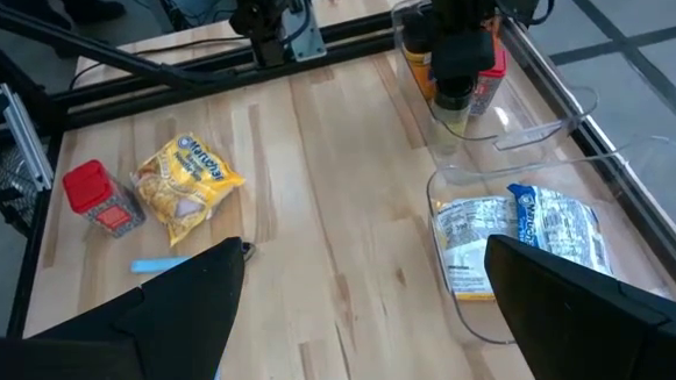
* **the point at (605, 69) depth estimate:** 165 cm.
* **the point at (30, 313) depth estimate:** 45 cm.
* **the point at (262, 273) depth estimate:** 45 cm.
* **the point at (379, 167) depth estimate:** 51 cm.
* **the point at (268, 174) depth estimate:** 52 cm.
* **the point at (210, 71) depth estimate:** 62 cm.
